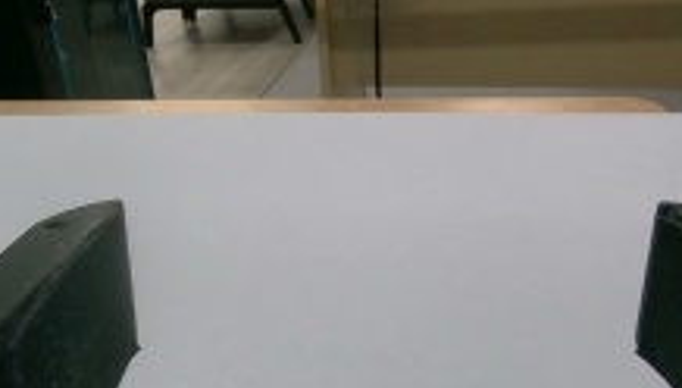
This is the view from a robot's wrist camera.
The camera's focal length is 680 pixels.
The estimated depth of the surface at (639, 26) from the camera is 1420 mm.
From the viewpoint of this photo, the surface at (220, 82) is 2747 mm away.
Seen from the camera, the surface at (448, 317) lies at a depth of 218 mm.
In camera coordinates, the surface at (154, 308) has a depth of 235 mm.
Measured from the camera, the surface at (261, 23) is 3741 mm away.
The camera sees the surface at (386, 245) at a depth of 261 mm.
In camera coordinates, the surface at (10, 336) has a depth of 67 mm.
